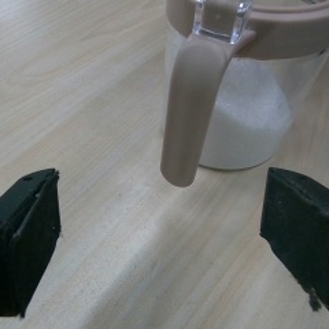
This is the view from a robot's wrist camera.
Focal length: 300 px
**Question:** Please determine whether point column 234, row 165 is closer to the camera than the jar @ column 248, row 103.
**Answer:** No

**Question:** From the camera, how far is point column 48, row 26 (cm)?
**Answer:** It's roughly 28.8 cm from the lens.

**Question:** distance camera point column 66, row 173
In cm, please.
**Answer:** I'd estimate 17.7 cm.

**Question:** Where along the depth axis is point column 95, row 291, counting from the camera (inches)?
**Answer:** About 5.4 in.

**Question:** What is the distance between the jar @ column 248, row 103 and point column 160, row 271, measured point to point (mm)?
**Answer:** About 91 mm apart.

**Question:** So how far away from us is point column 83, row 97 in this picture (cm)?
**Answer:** Estimated at 22.2 cm.

